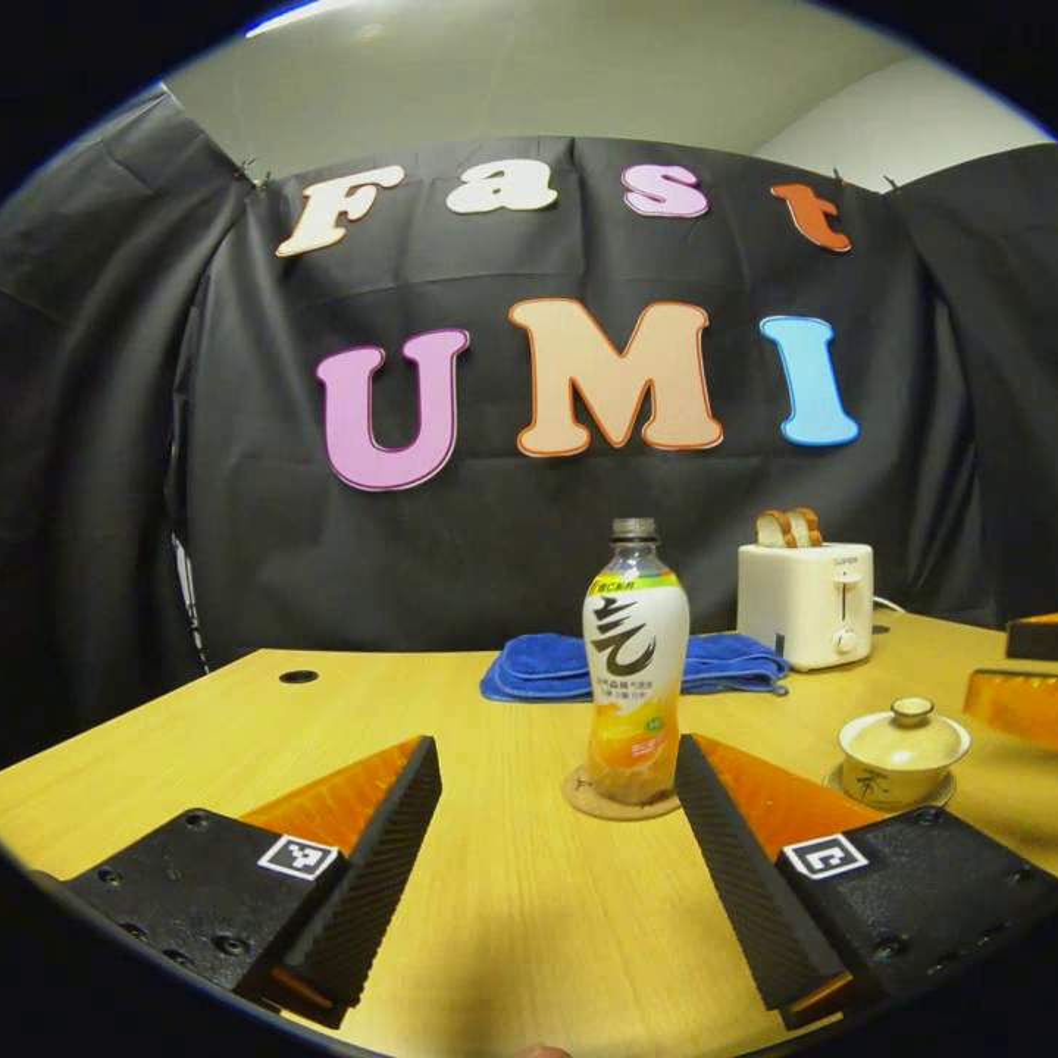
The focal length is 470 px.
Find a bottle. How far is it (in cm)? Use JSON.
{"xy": [637, 612], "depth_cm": 24.0}
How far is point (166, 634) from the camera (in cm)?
54.7
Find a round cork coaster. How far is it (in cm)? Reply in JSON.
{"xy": [578, 788], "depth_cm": 27.8}
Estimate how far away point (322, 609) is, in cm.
68.8
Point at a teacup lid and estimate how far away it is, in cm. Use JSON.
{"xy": [910, 739], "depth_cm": 18.5}
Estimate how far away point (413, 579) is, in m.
0.713
